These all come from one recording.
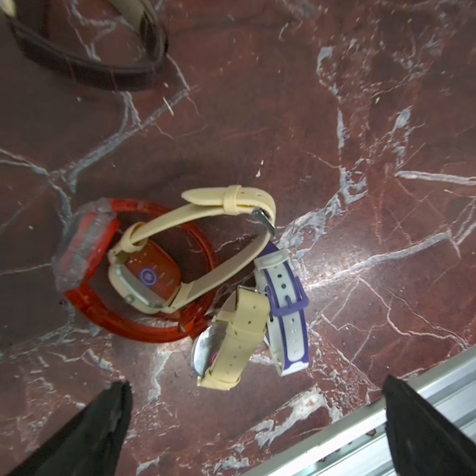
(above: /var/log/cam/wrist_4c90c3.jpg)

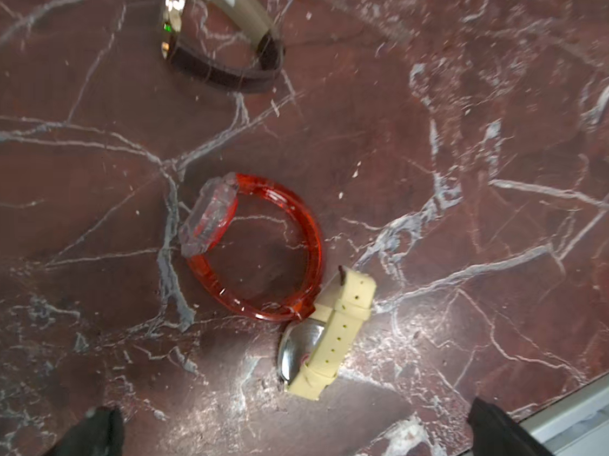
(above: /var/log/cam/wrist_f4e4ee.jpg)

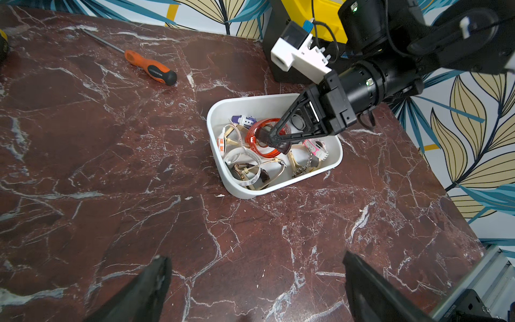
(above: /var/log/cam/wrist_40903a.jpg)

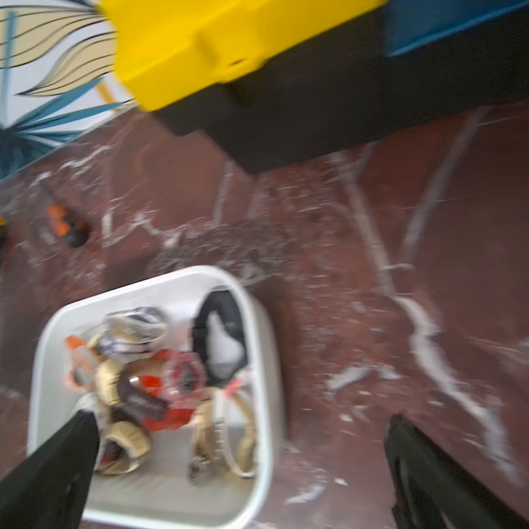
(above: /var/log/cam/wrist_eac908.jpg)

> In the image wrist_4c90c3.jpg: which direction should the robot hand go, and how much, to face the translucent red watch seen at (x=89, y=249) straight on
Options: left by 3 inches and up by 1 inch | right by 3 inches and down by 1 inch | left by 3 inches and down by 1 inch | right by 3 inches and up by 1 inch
left by 3 inches and up by 1 inch
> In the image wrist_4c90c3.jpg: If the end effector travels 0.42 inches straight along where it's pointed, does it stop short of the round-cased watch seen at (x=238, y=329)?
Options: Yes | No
Yes
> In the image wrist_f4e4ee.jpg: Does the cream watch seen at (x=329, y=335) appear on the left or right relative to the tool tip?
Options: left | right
right
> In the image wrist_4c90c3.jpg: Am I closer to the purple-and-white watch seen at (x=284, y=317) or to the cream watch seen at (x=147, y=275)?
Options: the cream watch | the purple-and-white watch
the purple-and-white watch
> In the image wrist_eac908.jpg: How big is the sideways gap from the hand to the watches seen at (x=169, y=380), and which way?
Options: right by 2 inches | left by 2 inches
left by 2 inches
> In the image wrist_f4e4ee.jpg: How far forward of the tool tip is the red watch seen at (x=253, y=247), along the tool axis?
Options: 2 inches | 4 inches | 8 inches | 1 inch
4 inches
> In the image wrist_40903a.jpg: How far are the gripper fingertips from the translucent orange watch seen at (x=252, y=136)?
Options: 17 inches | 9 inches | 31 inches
9 inches
